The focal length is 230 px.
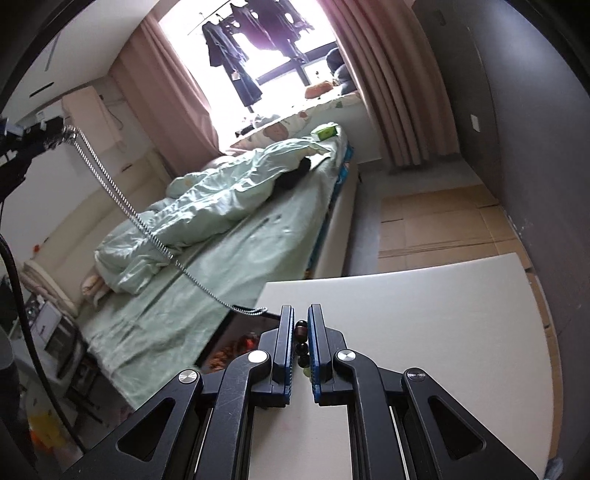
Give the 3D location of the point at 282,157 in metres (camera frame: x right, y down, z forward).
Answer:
(-0.058, -0.360, 0.785)

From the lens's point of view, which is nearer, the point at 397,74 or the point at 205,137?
the point at 397,74

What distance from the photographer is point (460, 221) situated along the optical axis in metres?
0.866

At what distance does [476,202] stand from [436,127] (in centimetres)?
61.7

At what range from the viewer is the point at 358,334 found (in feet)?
0.883

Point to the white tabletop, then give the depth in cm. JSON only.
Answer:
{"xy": [424, 325], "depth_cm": 23.2}

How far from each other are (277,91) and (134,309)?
2.616m

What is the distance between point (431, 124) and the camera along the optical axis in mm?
1129

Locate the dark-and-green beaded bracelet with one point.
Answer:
(301, 345)

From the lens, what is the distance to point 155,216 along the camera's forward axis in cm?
114.2

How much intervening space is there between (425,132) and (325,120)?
28.61 inches

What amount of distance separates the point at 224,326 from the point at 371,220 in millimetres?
1067

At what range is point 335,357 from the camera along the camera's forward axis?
75 mm

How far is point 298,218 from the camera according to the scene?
62.8cm

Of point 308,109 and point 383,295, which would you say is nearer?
point 383,295

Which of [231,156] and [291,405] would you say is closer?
[291,405]

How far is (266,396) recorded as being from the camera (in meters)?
0.062

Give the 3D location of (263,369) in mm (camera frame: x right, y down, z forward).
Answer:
(-12, 39, 71)

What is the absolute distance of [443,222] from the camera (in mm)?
921
